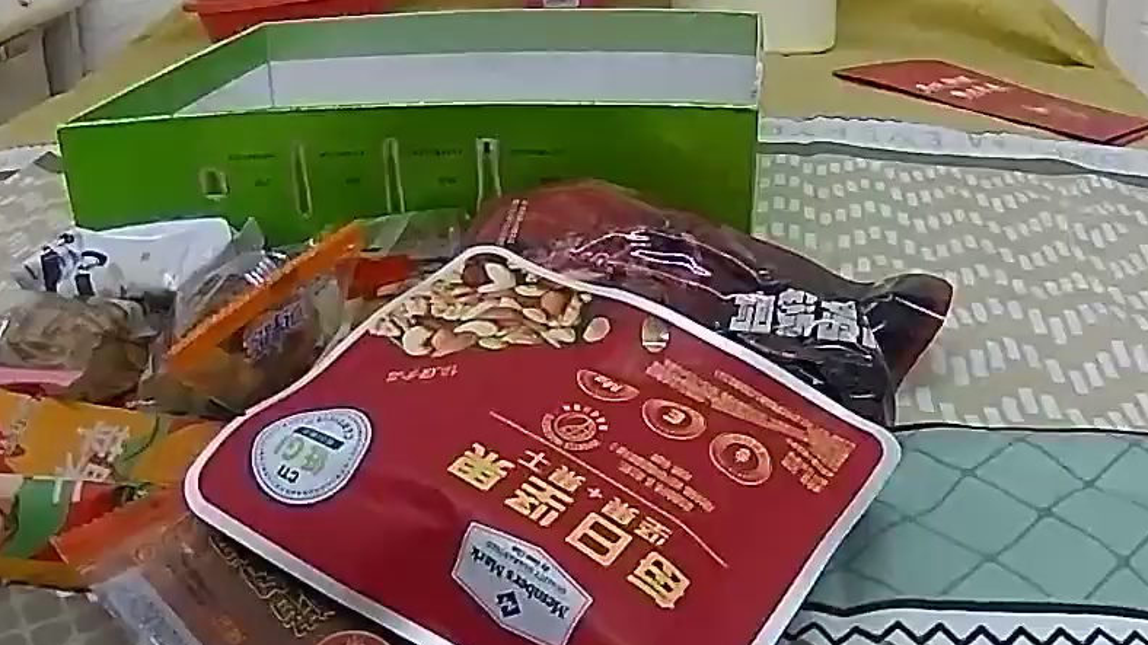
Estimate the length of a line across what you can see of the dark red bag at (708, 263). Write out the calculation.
Actual size ≈ 12.8 cm
Edges: (537, 189), (922, 356)
Apparent size = √((922 − 537)² + (356 − 189)²) = 420 px
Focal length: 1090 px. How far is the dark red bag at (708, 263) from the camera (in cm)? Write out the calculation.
Depth = focal length × actual size / apparent size = 1090 × 12.8 / 420 = 33.2 cm
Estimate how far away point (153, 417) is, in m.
0.288
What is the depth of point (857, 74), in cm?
69.4
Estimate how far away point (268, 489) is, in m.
0.230
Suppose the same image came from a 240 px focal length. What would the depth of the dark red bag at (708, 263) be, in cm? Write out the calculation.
Depth = focal length × actual size / apparent size = 240 × 12.8 / 420 = 7.3 cm
